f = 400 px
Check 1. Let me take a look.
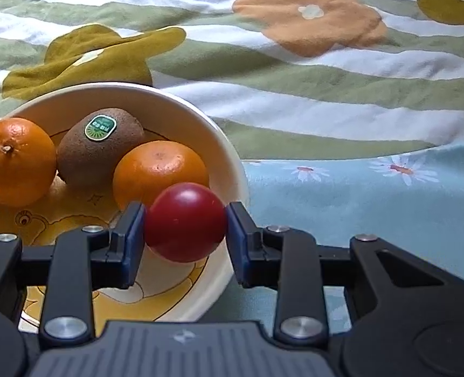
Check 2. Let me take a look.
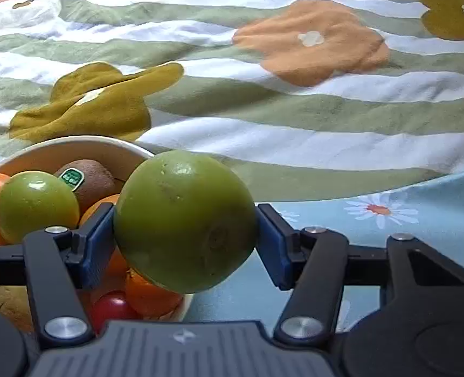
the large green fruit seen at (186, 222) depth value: 5 inches
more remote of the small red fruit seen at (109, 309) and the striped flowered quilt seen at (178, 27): The striped flowered quilt
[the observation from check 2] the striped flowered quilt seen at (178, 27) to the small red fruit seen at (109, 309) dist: 25 inches
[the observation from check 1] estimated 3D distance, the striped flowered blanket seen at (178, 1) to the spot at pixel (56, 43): 10 inches
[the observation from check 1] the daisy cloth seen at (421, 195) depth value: 11 inches
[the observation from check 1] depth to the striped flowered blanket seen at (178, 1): 27 inches
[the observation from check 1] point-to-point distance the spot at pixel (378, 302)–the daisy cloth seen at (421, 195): 10 inches
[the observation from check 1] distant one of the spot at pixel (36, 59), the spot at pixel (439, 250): The spot at pixel (36, 59)
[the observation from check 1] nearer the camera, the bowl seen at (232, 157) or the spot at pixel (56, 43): The bowl seen at (232, 157)
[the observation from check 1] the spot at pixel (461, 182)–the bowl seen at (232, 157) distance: 8 inches
